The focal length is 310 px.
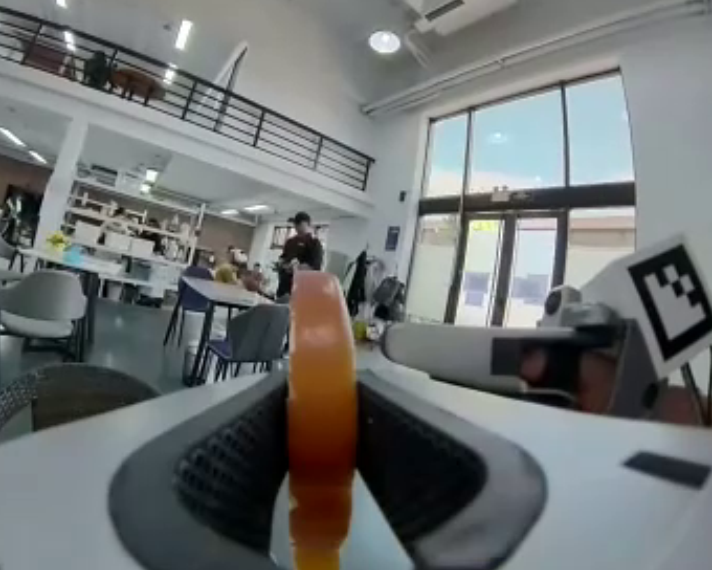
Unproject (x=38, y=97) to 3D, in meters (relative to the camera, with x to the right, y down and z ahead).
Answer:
(-4.047, -2.231, 2.349)

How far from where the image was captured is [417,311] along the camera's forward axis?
554.9 cm

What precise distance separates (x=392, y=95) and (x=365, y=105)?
80.0 cm

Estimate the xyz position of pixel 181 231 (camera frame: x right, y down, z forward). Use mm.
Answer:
(-2693, -758, 4359)

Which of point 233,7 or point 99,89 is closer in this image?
point 99,89

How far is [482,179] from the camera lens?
4.832 metres

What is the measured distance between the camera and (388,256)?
5.831m

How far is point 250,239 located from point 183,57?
4887mm

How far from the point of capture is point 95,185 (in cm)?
328.7

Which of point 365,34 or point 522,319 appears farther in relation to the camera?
point 365,34

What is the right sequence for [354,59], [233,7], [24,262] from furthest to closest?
[354,59] → [233,7] → [24,262]

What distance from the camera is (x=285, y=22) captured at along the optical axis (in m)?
4.649

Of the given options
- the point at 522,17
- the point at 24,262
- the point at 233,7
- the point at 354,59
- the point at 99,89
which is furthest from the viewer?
the point at 354,59

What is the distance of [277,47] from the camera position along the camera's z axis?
15.739 ft

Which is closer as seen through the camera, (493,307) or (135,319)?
(135,319)

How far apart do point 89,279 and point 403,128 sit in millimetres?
5866

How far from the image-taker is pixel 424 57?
476.6 centimetres

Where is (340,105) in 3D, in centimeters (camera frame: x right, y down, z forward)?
(-25.1, -364.9, 578.0)

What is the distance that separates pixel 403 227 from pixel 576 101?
3.456 meters

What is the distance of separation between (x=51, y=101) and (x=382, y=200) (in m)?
5.747

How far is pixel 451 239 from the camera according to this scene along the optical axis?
5.207 meters

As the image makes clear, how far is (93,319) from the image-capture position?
82.63 inches

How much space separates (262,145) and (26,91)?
12.261 ft
